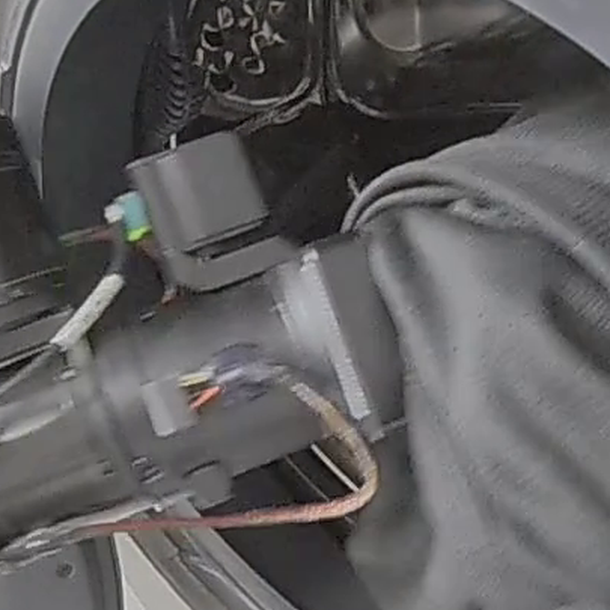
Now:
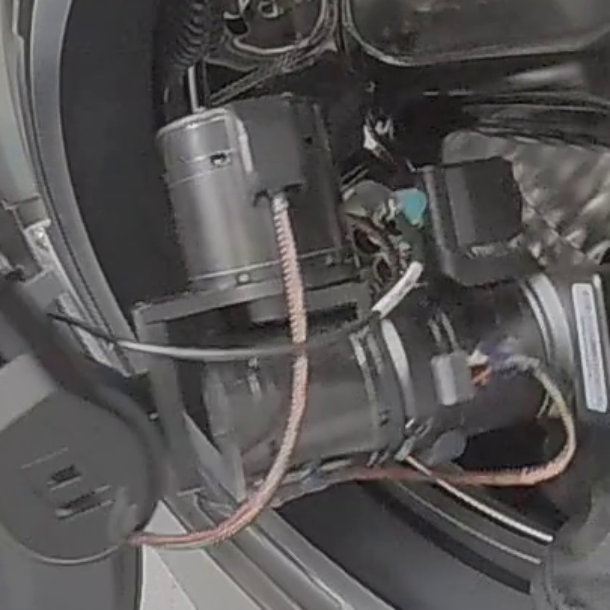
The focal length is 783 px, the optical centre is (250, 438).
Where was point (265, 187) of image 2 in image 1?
moved
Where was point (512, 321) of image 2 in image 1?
moved
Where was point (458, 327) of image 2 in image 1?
moved
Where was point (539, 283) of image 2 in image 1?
moved
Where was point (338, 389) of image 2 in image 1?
moved
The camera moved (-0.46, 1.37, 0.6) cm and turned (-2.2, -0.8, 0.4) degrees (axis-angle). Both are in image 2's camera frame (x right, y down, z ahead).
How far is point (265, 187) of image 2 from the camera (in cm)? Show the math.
In image 1: it moved, so can't triangulate
Estimated depth ≈ 22.7 cm
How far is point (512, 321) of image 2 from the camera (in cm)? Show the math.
In image 1: it moved, so can't triangulate
Estimated depth ≈ 24.1 cm
